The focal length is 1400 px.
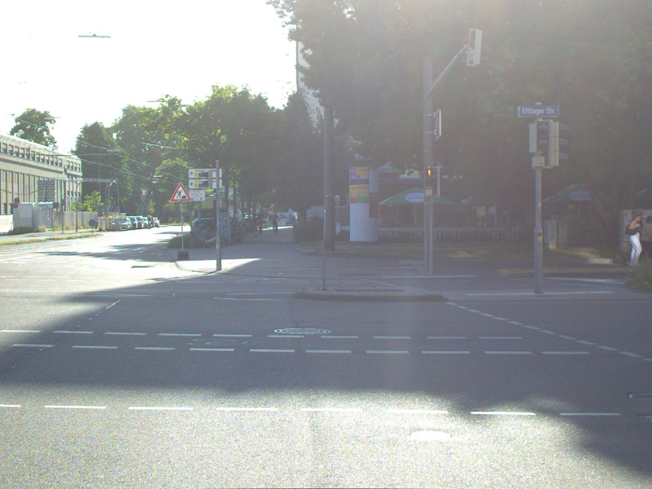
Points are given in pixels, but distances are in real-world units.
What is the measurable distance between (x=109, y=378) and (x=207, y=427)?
3258mm

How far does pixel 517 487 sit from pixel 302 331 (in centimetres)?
1088

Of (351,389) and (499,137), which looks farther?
(499,137)

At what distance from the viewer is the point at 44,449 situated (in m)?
9.36

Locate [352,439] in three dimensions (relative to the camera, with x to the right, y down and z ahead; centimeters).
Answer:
(19, 138, 995)

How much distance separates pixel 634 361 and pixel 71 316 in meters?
8.89

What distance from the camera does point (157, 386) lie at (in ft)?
42.6

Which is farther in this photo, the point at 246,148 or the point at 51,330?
the point at 246,148

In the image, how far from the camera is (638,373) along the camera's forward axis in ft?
48.3

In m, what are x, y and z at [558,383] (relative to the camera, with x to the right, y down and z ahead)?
(2.27, 1.36, 13.70)

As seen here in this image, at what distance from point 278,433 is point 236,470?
1.66 meters

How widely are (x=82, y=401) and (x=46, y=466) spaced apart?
122 inches

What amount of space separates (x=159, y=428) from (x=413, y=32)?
35.9 m

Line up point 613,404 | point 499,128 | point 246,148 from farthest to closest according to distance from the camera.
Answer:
point 246,148 → point 499,128 → point 613,404

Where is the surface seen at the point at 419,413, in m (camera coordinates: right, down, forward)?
(0.76, 1.38, 11.49)

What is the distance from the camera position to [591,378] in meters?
14.2

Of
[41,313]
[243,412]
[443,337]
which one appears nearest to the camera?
[243,412]

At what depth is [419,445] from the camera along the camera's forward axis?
388 inches

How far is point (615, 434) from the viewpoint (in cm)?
1059

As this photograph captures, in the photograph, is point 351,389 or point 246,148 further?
point 246,148

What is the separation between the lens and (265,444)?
9775 mm

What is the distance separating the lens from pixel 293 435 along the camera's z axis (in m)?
10.2

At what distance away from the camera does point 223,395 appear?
1243 centimetres
